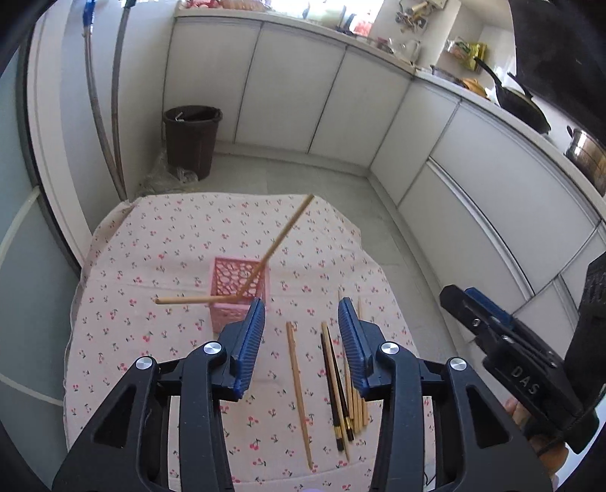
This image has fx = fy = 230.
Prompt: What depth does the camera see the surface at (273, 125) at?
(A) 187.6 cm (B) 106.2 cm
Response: (B)

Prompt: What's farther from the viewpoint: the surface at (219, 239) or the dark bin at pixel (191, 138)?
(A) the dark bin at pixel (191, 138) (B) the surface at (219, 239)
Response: (A)

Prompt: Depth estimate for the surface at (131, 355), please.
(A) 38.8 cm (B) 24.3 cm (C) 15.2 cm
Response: (B)

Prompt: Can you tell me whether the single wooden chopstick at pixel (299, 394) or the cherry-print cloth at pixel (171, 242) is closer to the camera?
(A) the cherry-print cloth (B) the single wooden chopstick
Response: (B)

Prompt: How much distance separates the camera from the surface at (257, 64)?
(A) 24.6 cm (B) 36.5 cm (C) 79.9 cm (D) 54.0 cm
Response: (C)

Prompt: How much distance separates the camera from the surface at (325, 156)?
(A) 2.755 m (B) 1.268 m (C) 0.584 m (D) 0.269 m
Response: (B)

